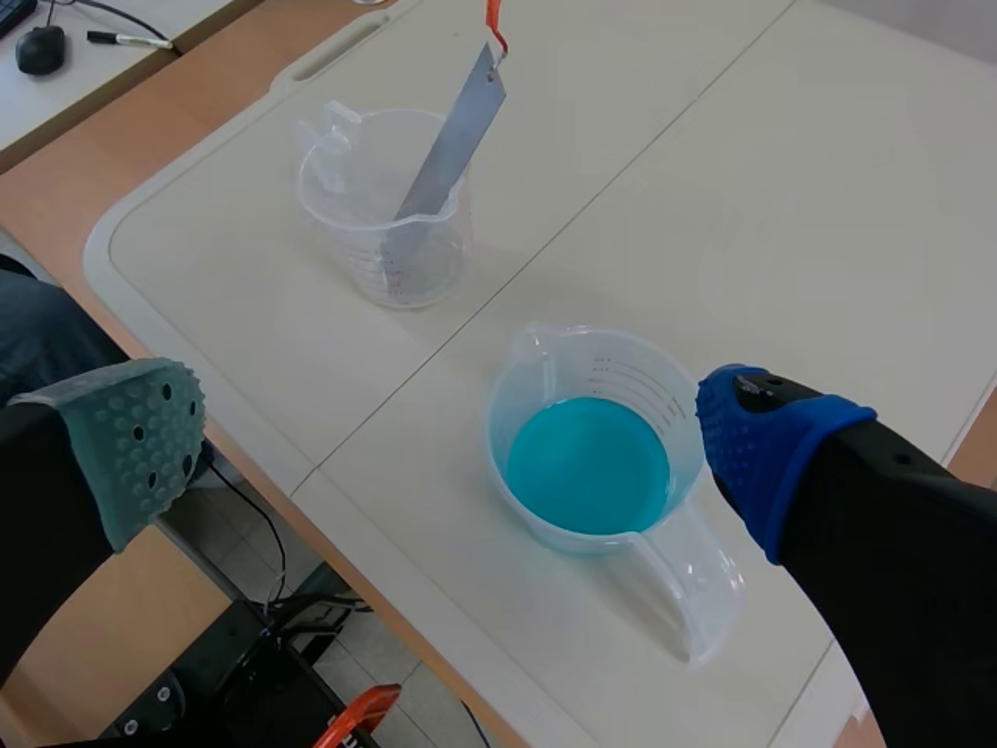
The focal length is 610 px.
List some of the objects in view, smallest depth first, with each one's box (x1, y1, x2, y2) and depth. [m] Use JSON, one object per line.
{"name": "measuring jug", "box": [486, 326, 743, 665], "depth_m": 0.287}
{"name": "metal strip", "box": [382, 44, 506, 266], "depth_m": 0.296}
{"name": "blue liquid", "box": [506, 397, 670, 535], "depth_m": 0.317}
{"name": "measuring jug", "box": [298, 101, 472, 307], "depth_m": 0.365}
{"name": "black computer mouse", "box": [16, 25, 65, 76], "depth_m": 0.853}

